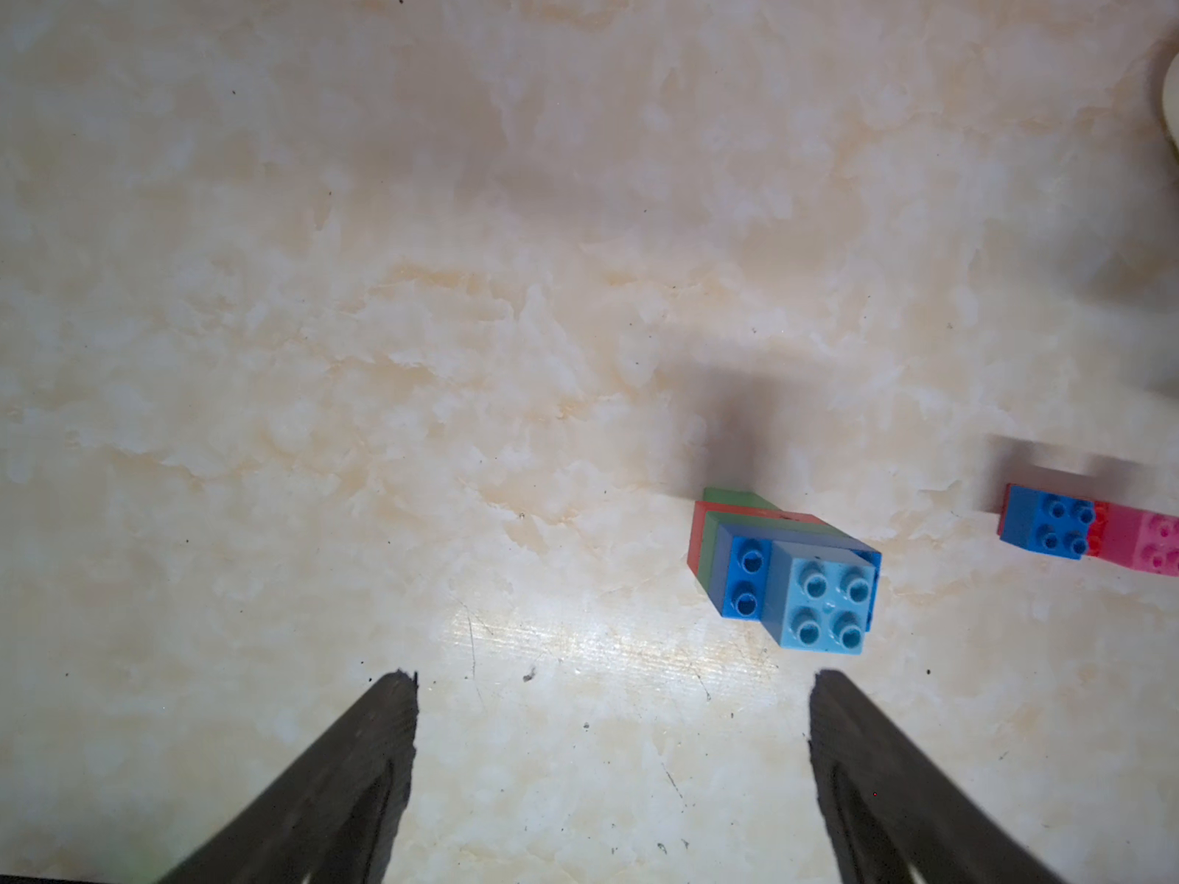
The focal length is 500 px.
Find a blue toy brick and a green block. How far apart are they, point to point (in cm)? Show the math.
Blue toy brick: pixel (1045, 520), depth ≈ 27.0 cm
Green block: pixel (716, 520), depth ≈ 21.8 cm
Gap in the image plane ≈ 19.2 cm
Depth gap = 27.0 − 21.8 = 5.2 cm
Total distance = √(gap in the image plane² + depth gap²) = √(19.2² + 5.2²) = 19.9 cm
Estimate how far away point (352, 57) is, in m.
0.256
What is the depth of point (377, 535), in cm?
27.5
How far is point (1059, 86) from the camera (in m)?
0.292
